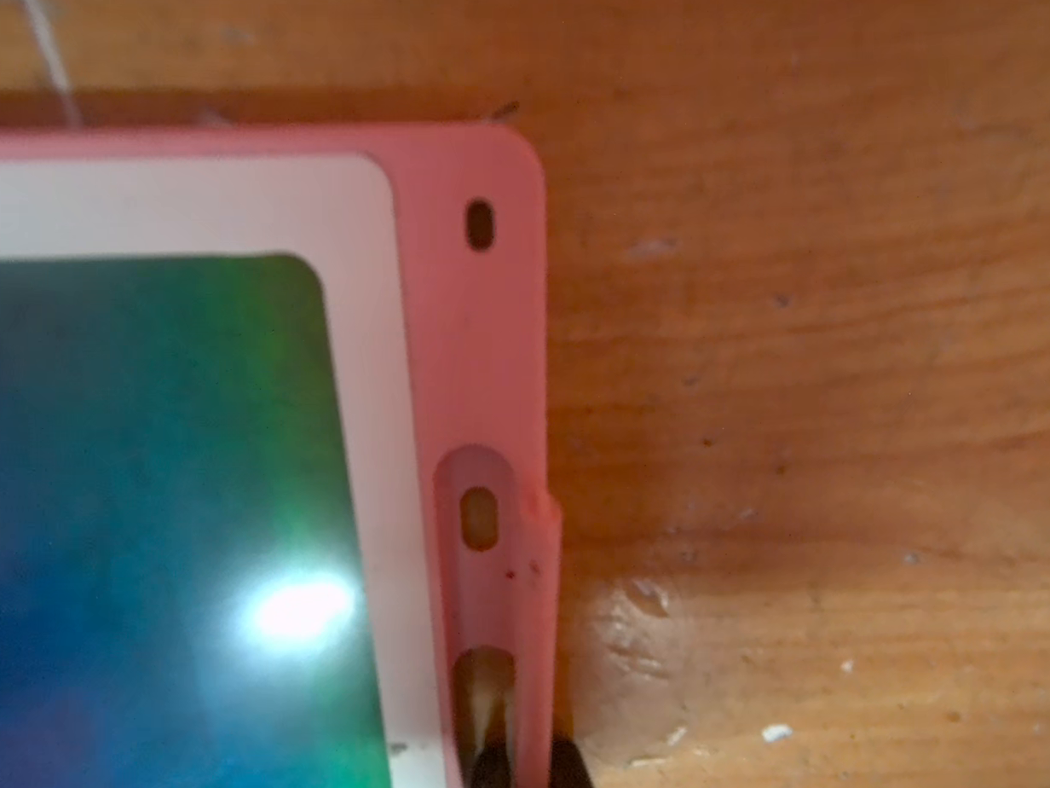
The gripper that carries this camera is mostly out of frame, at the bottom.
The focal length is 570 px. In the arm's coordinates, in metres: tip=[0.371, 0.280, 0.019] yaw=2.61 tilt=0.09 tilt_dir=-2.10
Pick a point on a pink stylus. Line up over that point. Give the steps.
Pink stylus: pixel (537, 651)
Where the gripper would land: (535, 779)
Error right in the image ≈ -0.001 m
Error up in the image ≈ 0.027 m
Image right, in the arm's axes = (cos(yaw), sin(yaw)) = (cos(2.61), sin(2.61)) = (-0.862, 0.507)
Image up, in the arm's axes = (-sin(yaw), cos(yaw)) = (-0.507, -0.862)
Move = error right * image right + error up * image up = -0.001 * (-0.862, 0.507) + 0.027 * (-0.507, -0.862) = (-0.013, -0.024) m
New position = tip + move = (0.371, 0.280) + (-0.013, -0.024) = (0.358, 0.256) m
Distance to move = sqrt((-0.013)^2 + (-0.024)^2) = 0.027 m
Lined up before moving (within 0.02 m)? 0.027 >= 0.02, so no
